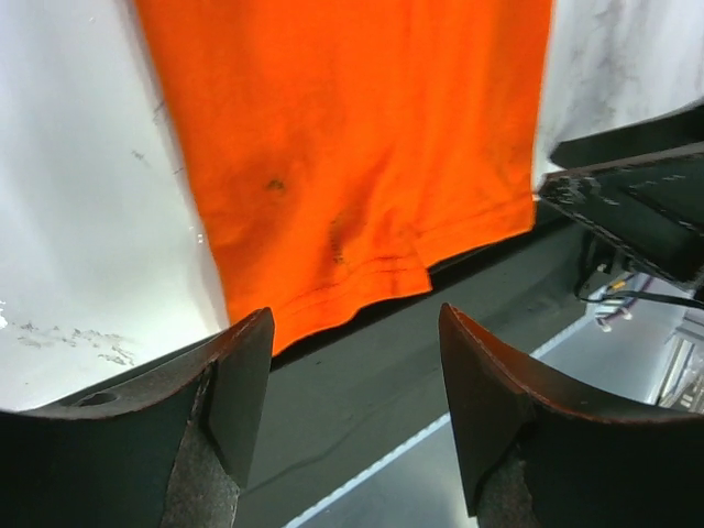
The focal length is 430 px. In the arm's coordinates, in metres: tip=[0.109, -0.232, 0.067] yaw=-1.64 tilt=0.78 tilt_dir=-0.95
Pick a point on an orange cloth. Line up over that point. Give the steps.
Orange cloth: pixel (355, 132)
Where the gripper would land: (284, 272)
Gap right in the image ≈ 0.039 m
Gap up in the image ≈ 0.055 m
Image right, in the arm's axes = (cos(yaw), sin(yaw)) = (cos(-1.64), sin(-1.64)) = (-0.069, -0.998)
Image up, in the arm's axes = (-sin(yaw), cos(yaw)) = (0.998, -0.069)
Move = gap right * image right + gap up * image up = 0.039 * (-0.069, -0.998) + 0.055 * (0.998, -0.069) = (0.052, -0.043) m
Target = tip + move = (0.109, -0.232) + (0.052, -0.043) = (0.161, -0.275) m
Length of the move = sqrt(0.052^2 + (-0.043)^2) = 0.067 m
Lined up before the move (within 0.02 m)? 0.067 >= 0.02, so no
